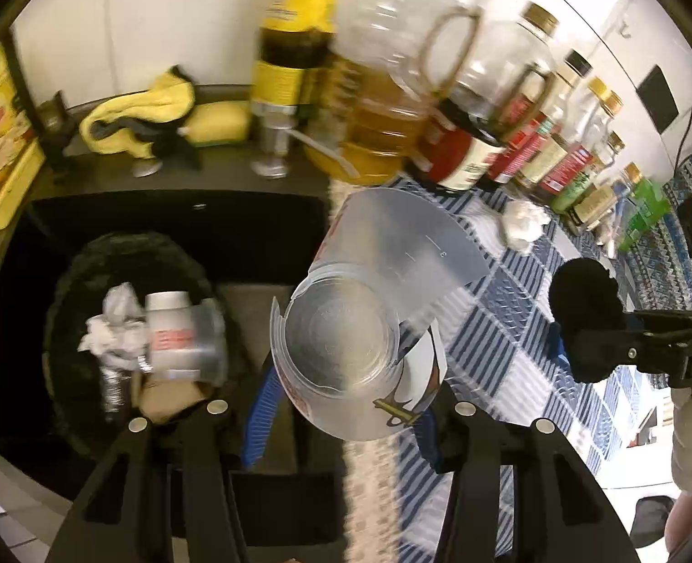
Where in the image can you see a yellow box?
(2, 140)

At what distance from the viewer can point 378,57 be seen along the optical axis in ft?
0.546

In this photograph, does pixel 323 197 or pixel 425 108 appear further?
pixel 323 197

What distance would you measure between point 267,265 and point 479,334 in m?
0.269

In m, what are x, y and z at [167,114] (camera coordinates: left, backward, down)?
(0.184, -0.209, -0.174)

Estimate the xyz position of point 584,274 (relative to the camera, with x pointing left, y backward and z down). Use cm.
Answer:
(-13.5, -11.7, -0.4)

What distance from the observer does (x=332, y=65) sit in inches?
7.44

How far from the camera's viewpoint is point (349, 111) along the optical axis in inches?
8.16

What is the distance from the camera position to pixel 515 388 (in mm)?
234

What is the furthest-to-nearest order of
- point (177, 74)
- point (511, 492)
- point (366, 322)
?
point (177, 74) → point (511, 492) → point (366, 322)

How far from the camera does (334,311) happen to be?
0.135 metres

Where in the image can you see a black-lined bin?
(70, 272)

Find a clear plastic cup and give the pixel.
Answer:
[343,336]

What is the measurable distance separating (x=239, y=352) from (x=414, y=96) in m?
0.271

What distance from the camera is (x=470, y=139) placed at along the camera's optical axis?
9.24 inches

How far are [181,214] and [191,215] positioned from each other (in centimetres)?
1.1

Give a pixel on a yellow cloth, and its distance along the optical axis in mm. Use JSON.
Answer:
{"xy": [138, 113], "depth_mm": 199}

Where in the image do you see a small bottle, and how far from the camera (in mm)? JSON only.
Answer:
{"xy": [174, 336], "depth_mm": 215}

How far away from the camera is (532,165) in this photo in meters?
0.308

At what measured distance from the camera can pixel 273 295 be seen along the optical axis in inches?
15.67

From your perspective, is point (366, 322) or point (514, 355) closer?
point (366, 322)

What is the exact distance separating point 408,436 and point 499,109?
0.313 metres
